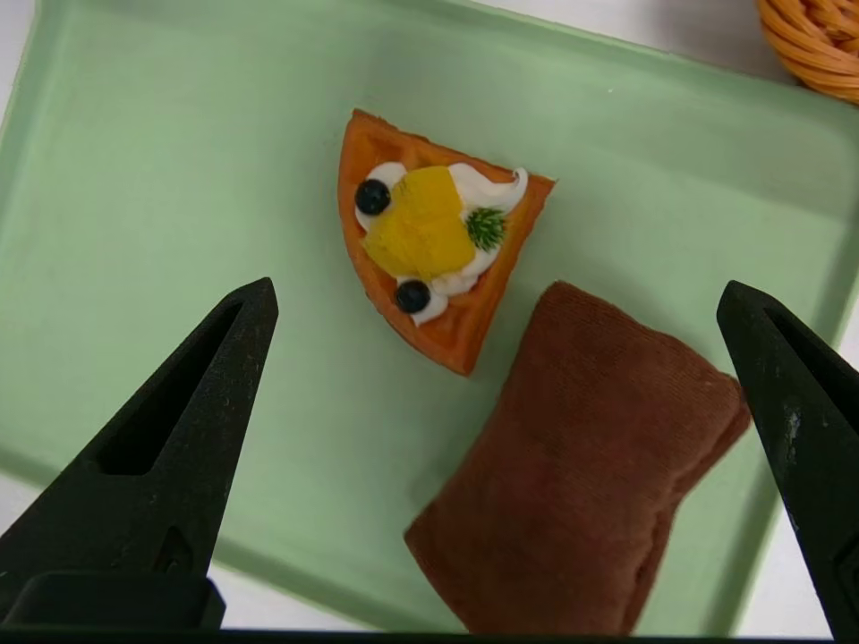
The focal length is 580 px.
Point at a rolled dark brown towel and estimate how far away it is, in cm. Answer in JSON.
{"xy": [584, 473], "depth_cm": 18.6}
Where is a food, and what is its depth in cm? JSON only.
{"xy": [441, 260], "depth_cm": 20.5}
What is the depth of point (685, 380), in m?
0.190
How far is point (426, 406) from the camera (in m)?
0.257
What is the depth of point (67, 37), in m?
0.284
